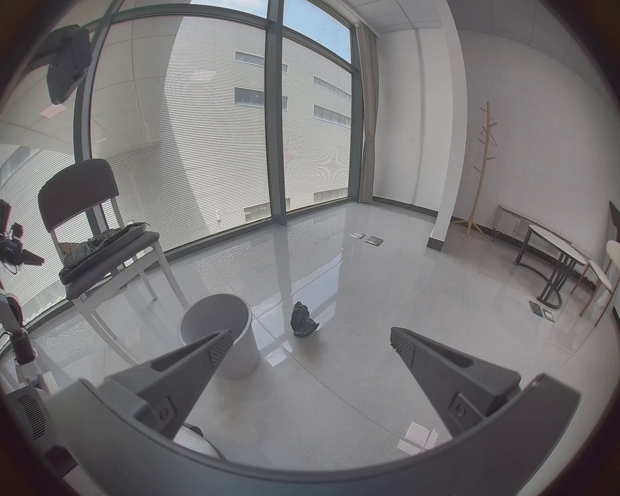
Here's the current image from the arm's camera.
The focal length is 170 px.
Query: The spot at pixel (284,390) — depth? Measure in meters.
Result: 0.433 m
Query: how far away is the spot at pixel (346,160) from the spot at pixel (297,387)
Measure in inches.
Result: 103.7 in
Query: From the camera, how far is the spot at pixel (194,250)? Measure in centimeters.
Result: 116.2 cm
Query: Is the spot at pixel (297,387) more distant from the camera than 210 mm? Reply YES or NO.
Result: YES
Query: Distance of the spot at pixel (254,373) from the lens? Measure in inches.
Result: 18.8 in
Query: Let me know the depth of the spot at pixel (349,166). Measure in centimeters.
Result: 239.7 cm
